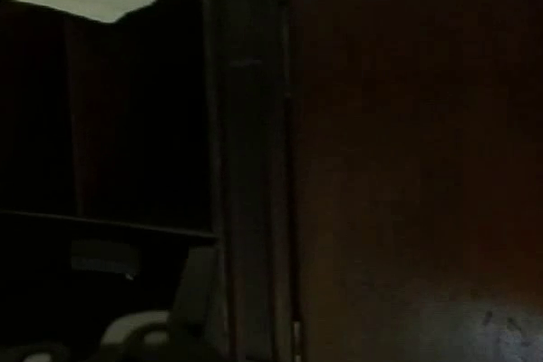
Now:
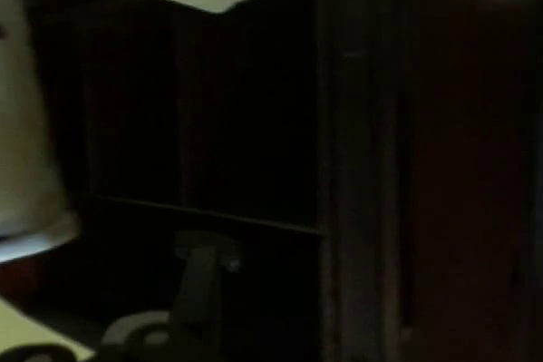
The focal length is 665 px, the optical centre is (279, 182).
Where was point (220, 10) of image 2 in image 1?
[111, 20]
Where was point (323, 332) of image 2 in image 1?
[219, 333]
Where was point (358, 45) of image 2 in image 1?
[243, 56]
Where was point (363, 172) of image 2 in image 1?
[252, 177]
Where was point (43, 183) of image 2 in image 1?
out of view
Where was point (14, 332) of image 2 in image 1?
out of view
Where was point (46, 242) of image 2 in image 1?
out of view
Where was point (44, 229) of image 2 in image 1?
out of view
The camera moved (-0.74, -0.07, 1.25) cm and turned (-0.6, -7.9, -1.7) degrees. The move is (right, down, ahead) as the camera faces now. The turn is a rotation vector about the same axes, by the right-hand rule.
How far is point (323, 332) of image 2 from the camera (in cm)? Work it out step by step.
Match in image 1: (219, 333)
Lens distortion: small
Without the rotation = (219, 333) rotated by (0.6, 7.9, 1.7) degrees = (307, 325)
Parallax in x = 307 - 323 = -16 px
Pixels from centre = 307 - 279 = 28 px
Depth = (focal length · move right - pixels from centre · move ahead) / parallax = (665 · (-0.74) - 28 · 1.25) / (-16) = (-492.1 - 35) / (-16) = -527.1 / (-16) = 32.9 cm
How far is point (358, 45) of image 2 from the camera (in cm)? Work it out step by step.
Match in image 1: (243, 56)
Lens distortion: small
Without the rotation = (243, 56) rotated by (0.6, 7.9, 1.7) degrees = (339, 49)
Parallax in x = 339 - 358 = -19 px
Pixels from centre = 339 - 279 = 60 px
Depth = (focal length · move right - pixels from centre · move ahead) / parallax = (665 · (-0.74) - 60 · 1.25) / (-19) = (-492.1 - 75) / (-19) = -567.1 / (-19) = 29.8 cm
